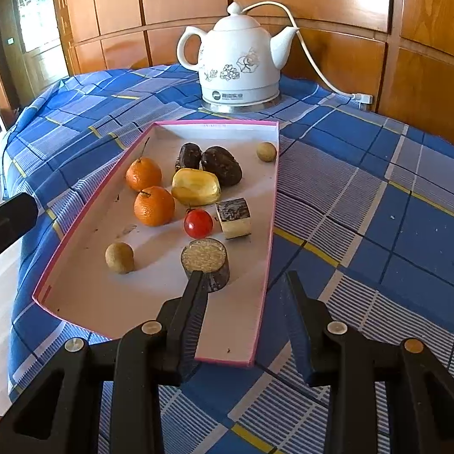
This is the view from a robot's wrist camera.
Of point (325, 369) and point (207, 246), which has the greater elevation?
point (325, 369)

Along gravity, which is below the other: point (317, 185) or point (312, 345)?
point (317, 185)

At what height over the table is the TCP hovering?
around 2.9 inches

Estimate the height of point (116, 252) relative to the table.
around 1.0 inches

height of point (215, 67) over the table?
around 3.1 inches

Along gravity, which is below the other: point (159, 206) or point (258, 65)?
point (159, 206)

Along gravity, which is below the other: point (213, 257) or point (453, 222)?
point (453, 222)

